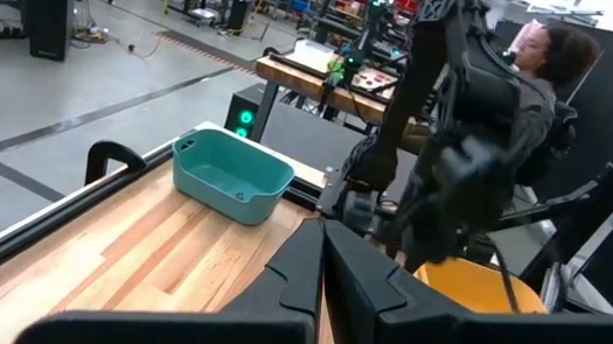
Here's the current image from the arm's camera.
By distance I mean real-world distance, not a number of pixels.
The point at column 571, row 178 and the point at column 223, row 243 are 3.4 m apart.
Looking through the camera, the point at column 571, row 178 is about 3.1 m away.
The range from the camera to the point at column 468, row 278 is 0.6 m.
The distance from the point at column 468, row 278 to the point at column 185, row 112 is 2.8 m.
Between the point at column 606, row 260 and the point at column 501, row 301, the one that lies farther from the camera is the point at column 606, row 260.
